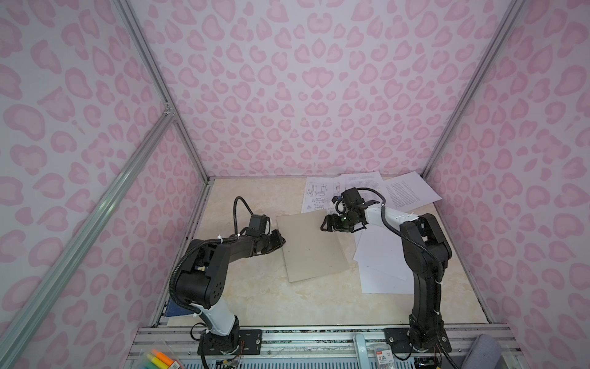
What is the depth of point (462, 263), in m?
0.969
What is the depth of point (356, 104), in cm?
97.1
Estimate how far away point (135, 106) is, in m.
0.788
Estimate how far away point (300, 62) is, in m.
0.854
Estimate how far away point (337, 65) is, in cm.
85.7
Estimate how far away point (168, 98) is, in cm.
90.6
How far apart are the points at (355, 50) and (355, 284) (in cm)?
85.7
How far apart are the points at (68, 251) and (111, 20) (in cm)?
66.7
